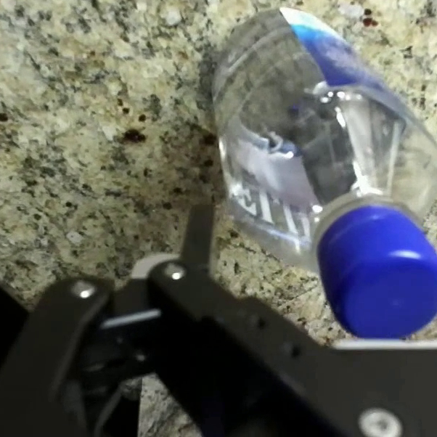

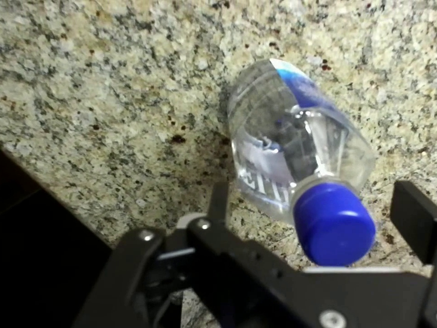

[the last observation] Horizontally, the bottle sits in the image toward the right.
